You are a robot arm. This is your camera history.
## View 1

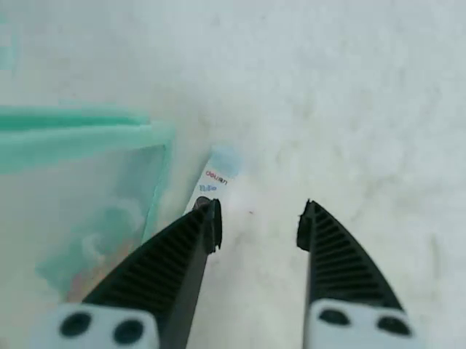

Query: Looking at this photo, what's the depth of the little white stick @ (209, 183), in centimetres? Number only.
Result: 18.2
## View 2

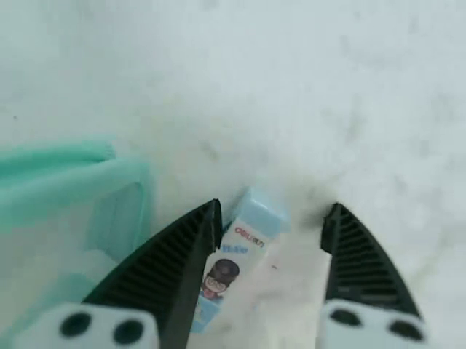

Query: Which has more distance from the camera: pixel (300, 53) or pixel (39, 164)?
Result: pixel (39, 164)
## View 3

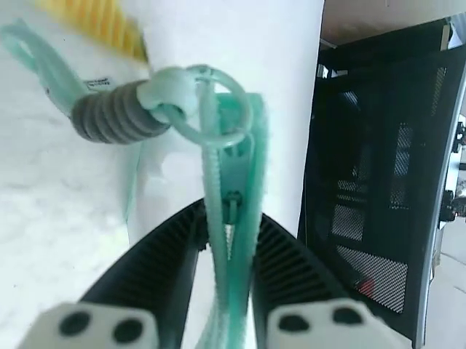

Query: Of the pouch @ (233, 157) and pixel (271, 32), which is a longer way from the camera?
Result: pixel (271, 32)
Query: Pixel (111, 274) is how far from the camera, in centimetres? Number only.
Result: 9.3
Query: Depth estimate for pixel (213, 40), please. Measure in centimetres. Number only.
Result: 35.0
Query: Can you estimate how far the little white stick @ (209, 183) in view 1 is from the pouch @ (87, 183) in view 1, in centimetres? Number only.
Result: 8.0
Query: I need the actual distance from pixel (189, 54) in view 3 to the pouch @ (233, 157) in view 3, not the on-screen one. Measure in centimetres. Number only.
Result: 25.9
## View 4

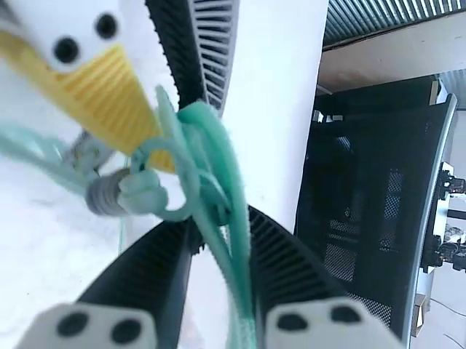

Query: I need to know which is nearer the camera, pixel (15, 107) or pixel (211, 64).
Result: pixel (211, 64)
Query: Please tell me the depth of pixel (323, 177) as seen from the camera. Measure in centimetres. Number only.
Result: 68.5
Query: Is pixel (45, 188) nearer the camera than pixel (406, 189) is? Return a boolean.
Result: True
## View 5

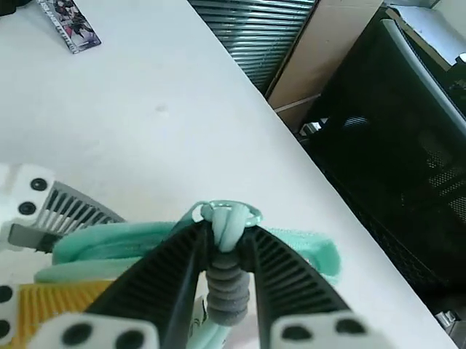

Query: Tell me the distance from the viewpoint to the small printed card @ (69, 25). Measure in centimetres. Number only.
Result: 43.5
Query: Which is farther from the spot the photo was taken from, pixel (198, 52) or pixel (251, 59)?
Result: pixel (251, 59)
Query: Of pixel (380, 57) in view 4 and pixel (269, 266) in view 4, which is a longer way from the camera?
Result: pixel (380, 57) in view 4
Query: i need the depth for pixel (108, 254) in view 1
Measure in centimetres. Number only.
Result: 20.6
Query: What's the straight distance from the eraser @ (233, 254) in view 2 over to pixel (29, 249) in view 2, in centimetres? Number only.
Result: 12.0
